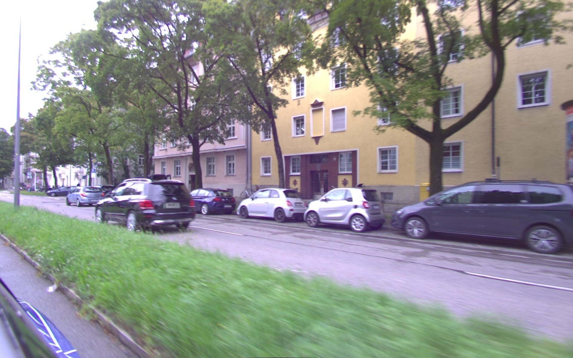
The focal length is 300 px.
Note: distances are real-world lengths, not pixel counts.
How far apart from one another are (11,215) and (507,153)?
22.1 meters

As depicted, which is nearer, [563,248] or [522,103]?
[563,248]

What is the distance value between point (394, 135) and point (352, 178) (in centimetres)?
398

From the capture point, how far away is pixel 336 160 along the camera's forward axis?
22.0 m

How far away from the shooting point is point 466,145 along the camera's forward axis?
649 inches

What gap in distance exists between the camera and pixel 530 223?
7.17 m

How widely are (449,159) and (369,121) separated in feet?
18.1

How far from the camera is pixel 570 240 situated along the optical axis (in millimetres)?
6772

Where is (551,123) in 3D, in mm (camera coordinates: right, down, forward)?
(12857, -2539, 14234)

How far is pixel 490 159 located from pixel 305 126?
12.6 meters

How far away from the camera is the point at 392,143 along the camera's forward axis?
62.8 ft

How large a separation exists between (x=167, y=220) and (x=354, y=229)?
642cm

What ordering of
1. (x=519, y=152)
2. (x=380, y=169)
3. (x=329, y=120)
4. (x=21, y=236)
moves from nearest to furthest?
(x=21, y=236), (x=519, y=152), (x=380, y=169), (x=329, y=120)

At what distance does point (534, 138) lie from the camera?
581 inches

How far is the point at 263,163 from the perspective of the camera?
27110 mm

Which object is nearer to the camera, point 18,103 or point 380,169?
point 18,103

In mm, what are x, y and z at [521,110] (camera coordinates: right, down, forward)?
(12028, -3289, 14954)

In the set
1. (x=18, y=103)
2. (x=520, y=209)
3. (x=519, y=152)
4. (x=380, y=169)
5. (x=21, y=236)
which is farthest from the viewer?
(x=380, y=169)

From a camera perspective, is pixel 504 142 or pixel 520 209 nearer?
pixel 520 209

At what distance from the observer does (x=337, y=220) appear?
420 inches

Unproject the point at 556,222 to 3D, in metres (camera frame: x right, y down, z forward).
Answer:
(6.46, 1.02, 7.00)

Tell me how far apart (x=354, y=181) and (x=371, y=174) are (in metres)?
1.40

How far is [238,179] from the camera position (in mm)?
28982
